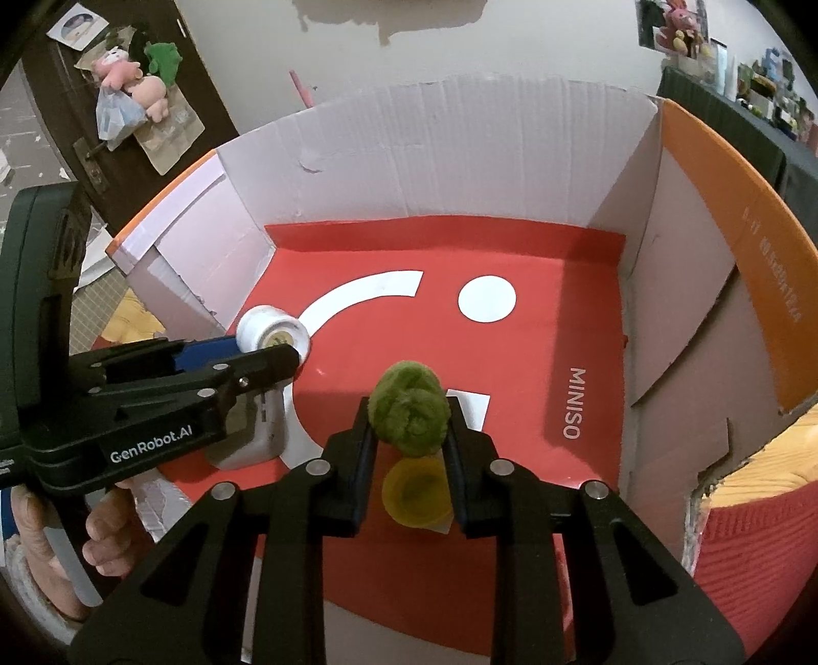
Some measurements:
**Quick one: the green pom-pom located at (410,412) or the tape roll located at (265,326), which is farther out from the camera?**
That's the tape roll.

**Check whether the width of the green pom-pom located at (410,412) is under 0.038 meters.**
Yes

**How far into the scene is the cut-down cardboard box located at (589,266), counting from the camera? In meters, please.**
Somewhere near 0.159 meters.

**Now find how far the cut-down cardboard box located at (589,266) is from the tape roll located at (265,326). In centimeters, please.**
roughly 18.1 centimeters

